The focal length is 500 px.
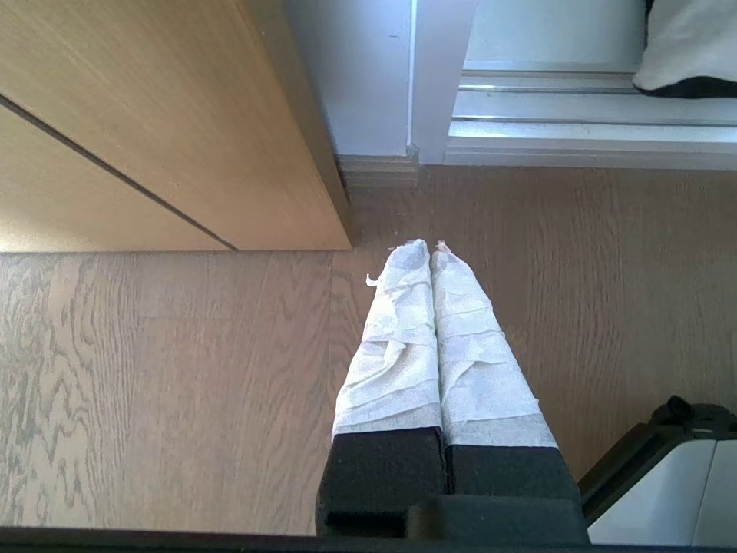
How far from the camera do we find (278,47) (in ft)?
0.843

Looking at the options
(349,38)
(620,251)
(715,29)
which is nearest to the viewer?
(349,38)

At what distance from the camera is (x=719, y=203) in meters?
0.656

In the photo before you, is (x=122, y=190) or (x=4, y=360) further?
(x=4, y=360)

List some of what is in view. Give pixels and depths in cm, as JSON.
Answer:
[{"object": "floor", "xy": [115, 384], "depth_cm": 64.9}]

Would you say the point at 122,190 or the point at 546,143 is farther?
the point at 546,143

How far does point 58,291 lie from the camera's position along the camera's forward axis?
671mm

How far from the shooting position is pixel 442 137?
1.961ft

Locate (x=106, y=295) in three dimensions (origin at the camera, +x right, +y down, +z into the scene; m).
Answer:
(-0.349, 0.025, 0.668)

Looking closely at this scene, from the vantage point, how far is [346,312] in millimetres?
656

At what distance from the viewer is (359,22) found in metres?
0.368

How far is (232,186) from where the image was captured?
0.414 metres

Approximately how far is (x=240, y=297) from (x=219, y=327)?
0.155 feet

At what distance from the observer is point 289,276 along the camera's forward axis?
666 mm

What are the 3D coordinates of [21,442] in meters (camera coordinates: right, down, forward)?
(-0.446, 0.213, 0.640)

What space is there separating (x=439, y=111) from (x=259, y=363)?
38.0 centimetres

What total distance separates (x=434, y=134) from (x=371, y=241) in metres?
0.164

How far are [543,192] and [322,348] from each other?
36.4cm
